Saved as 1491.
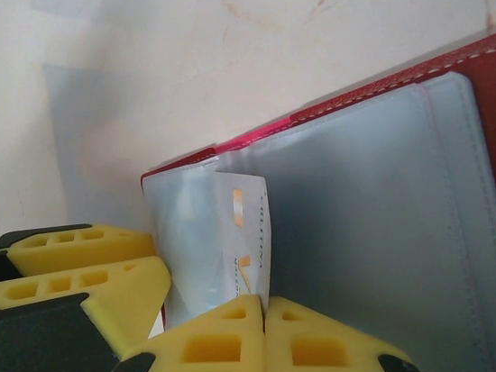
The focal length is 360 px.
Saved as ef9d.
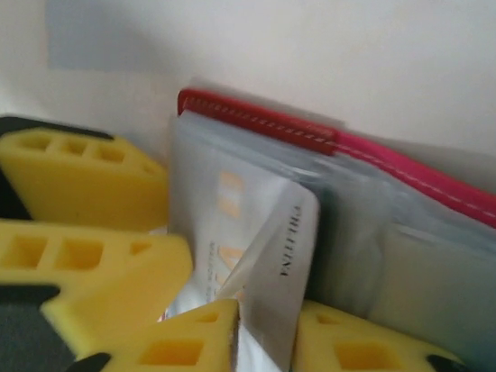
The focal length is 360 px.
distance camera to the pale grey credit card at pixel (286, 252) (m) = 0.084
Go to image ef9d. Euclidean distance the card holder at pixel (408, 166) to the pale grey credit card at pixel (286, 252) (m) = 0.033
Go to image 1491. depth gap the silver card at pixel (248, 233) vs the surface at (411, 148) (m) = 0.021
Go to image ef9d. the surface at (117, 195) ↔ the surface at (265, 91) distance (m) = 0.069
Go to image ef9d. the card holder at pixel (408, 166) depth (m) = 0.070
